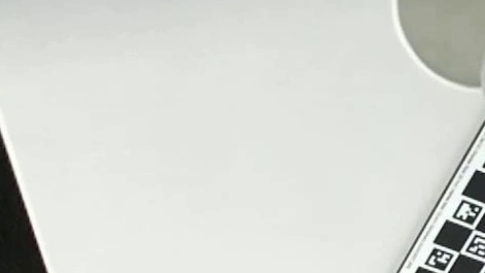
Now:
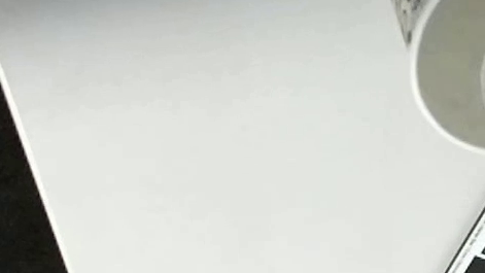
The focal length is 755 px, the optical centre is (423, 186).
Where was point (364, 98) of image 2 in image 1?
[336, 55]
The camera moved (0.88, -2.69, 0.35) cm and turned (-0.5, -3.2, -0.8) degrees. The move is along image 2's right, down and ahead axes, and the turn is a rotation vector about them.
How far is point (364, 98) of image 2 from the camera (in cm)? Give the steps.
Same point in image 1: (336, 55)
Lens distortion: small
Corrected for the turn = (336, 55) rotated by (0.5, 3.2, 0.8) degrees = (380, 48)
Disparity in y = 48 - 98 = -50 px
Pixels from centre = 48 - 186 = -138 px
Depth = (focal length * move down - pixels from centre * move ahead) / disparity = (755 * (-2.69) - (-138) * 0.35) / (-50) = (-2030.95 - (-48.3)) / (-50) = -1982.65 / (-50) = 39.7 cm
